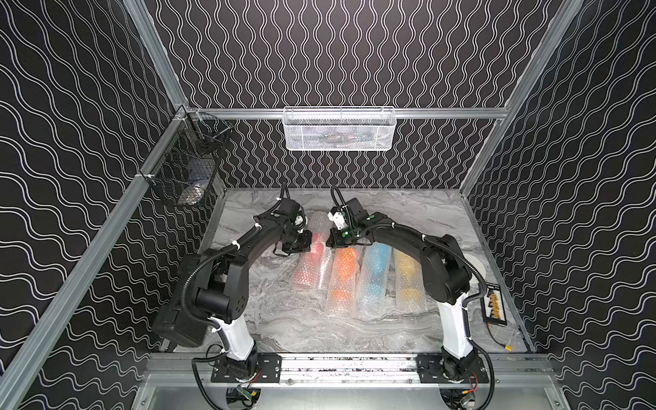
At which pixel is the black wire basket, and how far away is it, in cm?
(182, 168), 95.2 cm
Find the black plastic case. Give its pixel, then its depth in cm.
(178, 325), 66.7 cm
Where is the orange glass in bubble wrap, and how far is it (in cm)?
(341, 299), 81.1 cm
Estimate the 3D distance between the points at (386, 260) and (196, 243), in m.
0.77
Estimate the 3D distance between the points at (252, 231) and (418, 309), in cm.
61.5
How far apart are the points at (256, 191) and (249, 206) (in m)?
0.10
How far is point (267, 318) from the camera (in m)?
0.86
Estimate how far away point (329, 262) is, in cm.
92.5
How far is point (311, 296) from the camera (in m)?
0.91
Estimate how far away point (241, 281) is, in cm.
49.6
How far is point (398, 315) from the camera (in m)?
0.86
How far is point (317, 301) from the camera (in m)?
0.89
